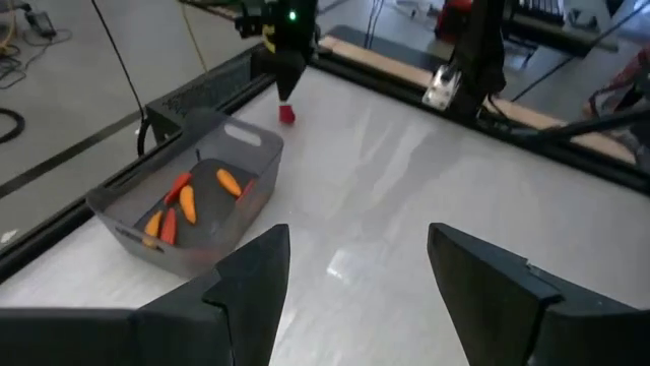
Operator: Tell the distance of the fingers tips to the small red pepper at (184, 178). Roughly is fine.
Robot: The small red pepper at (184, 178) is 39 cm away.
Operator: side-to-side offset of the grey bin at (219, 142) from fingertips
Roughly is fine.
Robot: That's 17 cm to the left.
Operator: How far should I advance the hand so its fingertips are level with the grey bin? Roughly is fine.
Robot: 36 cm.
